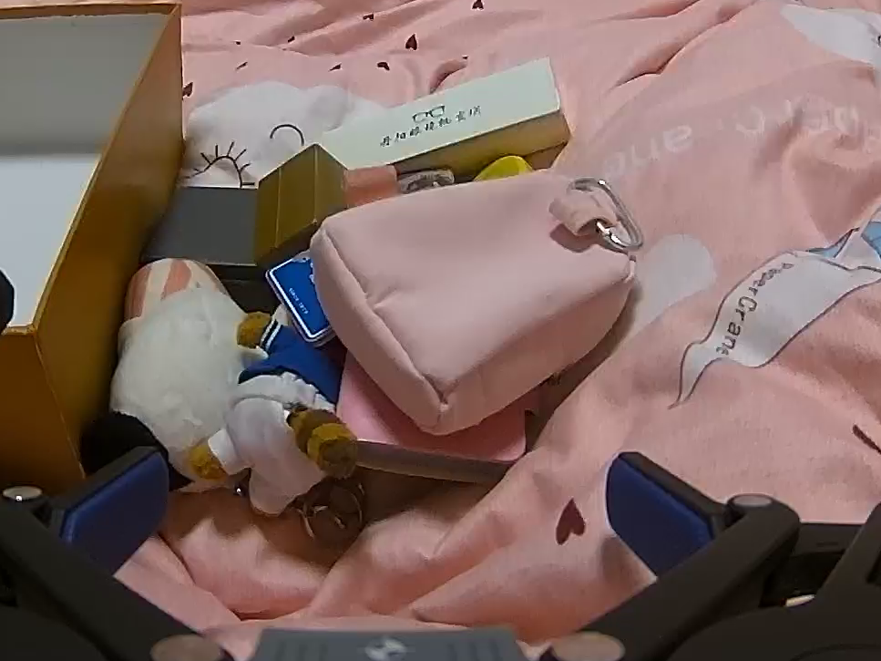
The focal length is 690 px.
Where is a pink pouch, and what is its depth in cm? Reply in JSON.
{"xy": [475, 300], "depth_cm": 23.1}
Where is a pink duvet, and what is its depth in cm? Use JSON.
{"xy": [721, 63], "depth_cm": 34.0}
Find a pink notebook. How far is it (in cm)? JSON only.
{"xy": [451, 446], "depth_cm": 24.0}
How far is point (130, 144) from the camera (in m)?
0.315
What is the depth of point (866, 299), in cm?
17.4
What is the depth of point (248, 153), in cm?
44.7
